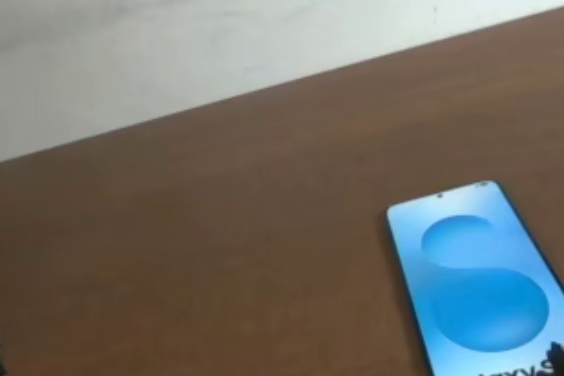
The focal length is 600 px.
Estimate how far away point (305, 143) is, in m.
0.506
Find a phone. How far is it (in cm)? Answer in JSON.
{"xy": [495, 311], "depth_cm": 29.4}
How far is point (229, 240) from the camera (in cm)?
42.3
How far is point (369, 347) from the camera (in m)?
0.308
